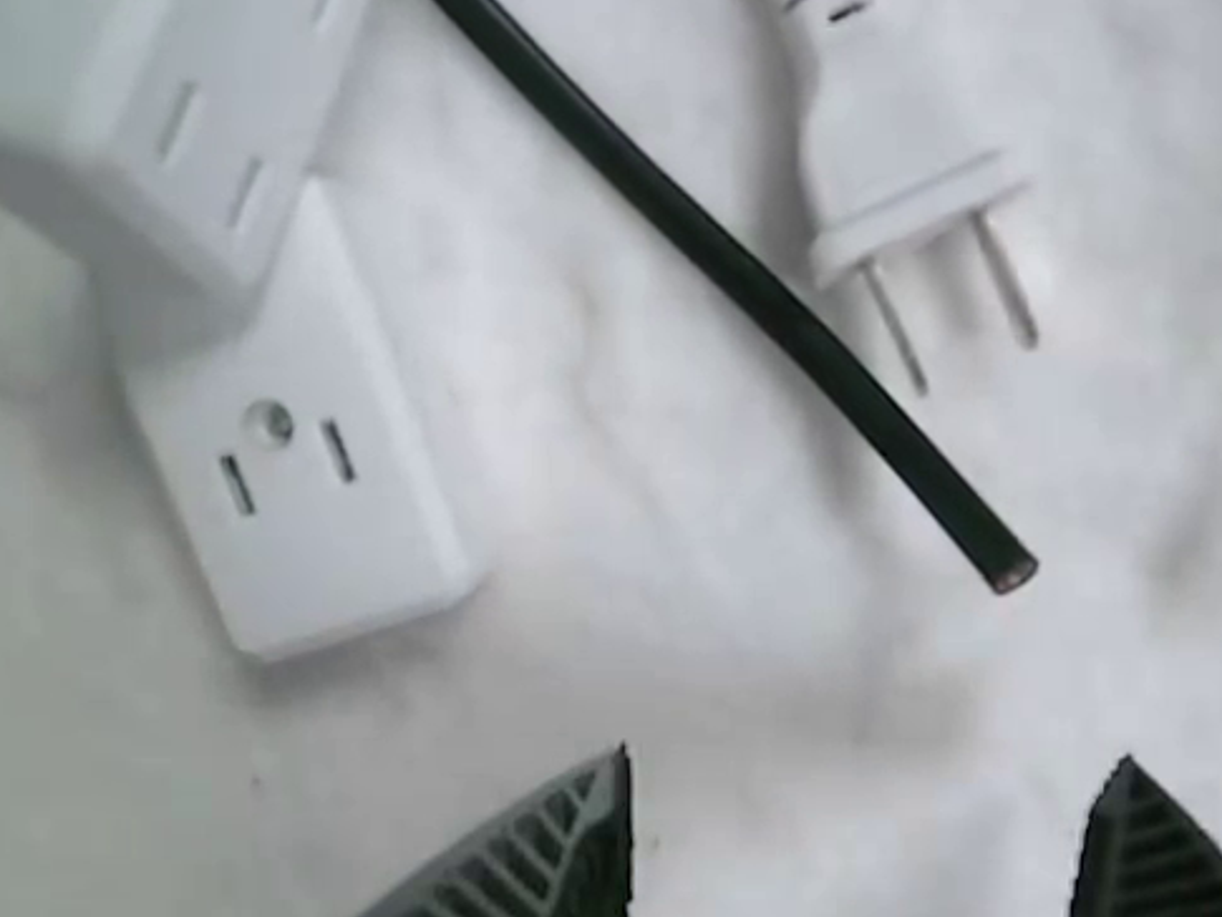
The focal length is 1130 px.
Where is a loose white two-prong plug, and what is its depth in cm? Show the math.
Pixel: (910, 162)
Edge pixels: (804, 190), (1014, 161)
Apparent size = sqrt((1014 - 804)^2 + (190 - 161)^2) = 212 px
Real size: about 2.3 cm
Depth = focal length * real size / apparent size = 1130 * 2.3 / 212 = 12.3 cm
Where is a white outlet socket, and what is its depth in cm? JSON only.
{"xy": [306, 477], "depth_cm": 12.3}
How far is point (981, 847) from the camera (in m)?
0.14
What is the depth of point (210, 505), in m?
0.12
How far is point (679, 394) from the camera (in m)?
0.14
